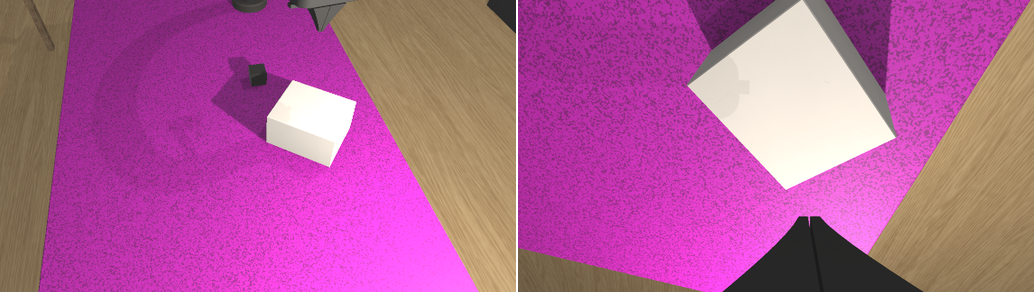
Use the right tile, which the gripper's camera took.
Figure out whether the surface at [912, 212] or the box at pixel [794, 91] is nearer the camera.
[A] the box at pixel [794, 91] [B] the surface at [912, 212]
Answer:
[A]
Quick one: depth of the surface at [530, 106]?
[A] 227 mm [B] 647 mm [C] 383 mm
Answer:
[C]
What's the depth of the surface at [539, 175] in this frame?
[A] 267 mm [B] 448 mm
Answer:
[B]
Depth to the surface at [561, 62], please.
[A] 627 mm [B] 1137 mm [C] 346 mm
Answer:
[C]
